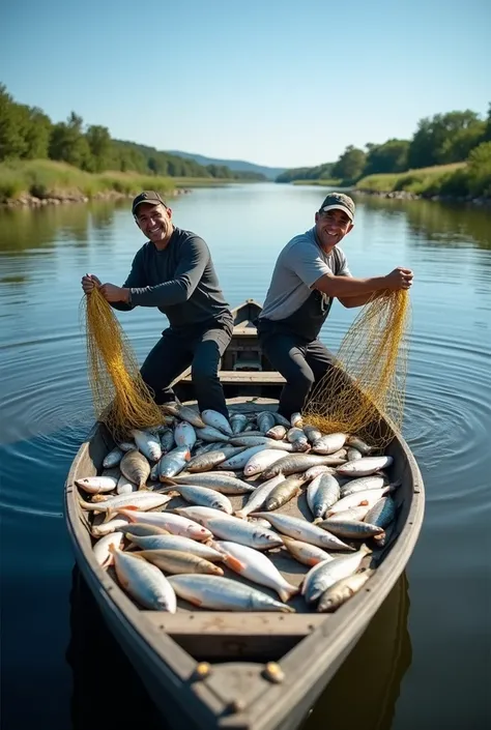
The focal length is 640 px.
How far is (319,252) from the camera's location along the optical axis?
6559 mm

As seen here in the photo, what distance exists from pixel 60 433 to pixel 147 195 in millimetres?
3279

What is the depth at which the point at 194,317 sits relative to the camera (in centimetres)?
719

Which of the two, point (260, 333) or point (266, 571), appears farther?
point (260, 333)

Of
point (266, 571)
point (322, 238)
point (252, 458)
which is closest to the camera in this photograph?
point (266, 571)

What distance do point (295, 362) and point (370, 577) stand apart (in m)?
3.28

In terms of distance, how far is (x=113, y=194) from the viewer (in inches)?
2653

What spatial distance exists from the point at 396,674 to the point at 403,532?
99 cm

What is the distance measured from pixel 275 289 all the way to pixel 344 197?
48.5 inches

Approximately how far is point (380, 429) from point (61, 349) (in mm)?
6863

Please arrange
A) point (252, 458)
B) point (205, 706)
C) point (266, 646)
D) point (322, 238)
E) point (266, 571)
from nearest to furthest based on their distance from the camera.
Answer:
point (205, 706) → point (266, 646) → point (266, 571) → point (252, 458) → point (322, 238)

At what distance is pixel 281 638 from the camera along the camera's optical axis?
3275mm

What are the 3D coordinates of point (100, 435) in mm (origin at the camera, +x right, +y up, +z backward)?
(-1413, -689, -6215)

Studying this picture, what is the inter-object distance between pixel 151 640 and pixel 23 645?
1.94m

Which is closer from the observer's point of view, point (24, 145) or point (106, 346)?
point (106, 346)

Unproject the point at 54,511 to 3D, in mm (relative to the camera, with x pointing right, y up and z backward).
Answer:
(-1885, -1441, -6270)

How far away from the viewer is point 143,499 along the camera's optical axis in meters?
5.01

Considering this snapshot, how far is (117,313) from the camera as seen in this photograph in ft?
47.8

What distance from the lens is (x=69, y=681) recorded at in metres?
4.20

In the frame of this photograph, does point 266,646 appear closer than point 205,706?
No

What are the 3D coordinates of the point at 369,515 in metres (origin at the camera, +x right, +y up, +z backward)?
(0.95, -1.15, -4.87)

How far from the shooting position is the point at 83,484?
5086mm

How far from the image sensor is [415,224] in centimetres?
3725
